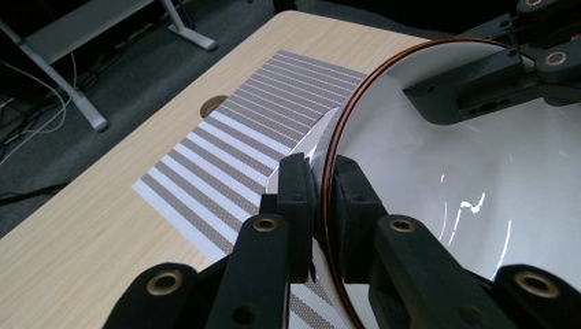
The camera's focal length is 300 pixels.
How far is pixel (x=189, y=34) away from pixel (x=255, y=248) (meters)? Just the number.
2.122
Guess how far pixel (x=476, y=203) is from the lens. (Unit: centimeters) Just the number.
15.3
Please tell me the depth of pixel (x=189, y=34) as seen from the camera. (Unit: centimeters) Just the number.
189.8
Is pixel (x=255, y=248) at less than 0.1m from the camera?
yes
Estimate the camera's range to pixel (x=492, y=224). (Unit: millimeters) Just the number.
148
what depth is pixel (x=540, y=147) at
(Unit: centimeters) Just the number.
14.3
